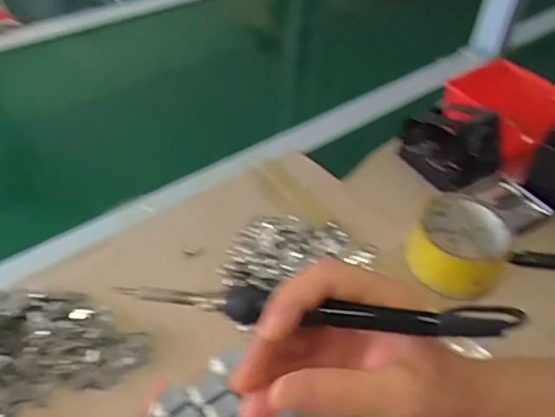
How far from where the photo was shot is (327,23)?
1.212 meters

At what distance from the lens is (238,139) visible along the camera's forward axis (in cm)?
141.0

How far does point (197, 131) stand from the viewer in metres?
1.404

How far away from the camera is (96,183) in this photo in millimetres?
1392

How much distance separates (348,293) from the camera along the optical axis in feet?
0.887

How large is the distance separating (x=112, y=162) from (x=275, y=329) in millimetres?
1247

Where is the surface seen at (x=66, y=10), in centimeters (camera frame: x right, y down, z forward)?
(-40.3, -37.7, 98.7)

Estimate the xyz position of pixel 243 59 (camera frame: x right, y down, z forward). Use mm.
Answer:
(-84, -366, 1268)

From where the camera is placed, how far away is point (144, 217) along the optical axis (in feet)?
1.675

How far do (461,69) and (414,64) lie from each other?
0.162 meters

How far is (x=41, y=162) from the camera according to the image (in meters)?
1.307

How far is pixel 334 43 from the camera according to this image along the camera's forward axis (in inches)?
48.57

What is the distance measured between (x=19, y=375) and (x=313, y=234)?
0.894ft

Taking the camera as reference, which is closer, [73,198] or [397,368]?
[397,368]

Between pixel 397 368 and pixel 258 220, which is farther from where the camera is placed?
pixel 258 220

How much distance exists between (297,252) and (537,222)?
258 mm

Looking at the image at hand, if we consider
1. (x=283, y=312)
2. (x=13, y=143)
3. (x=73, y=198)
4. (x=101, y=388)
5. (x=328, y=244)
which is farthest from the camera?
(x=73, y=198)

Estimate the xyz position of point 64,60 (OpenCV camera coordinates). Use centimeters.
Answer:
(-50.4, -35.1, 122.3)

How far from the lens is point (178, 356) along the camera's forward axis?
0.393 m

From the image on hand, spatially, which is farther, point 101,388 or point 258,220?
point 258,220

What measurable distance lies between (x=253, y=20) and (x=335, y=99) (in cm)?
30.0

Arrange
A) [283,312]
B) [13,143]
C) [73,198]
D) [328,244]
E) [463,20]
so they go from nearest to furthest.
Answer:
[283,312], [328,244], [463,20], [13,143], [73,198]

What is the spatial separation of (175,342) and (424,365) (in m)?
0.209
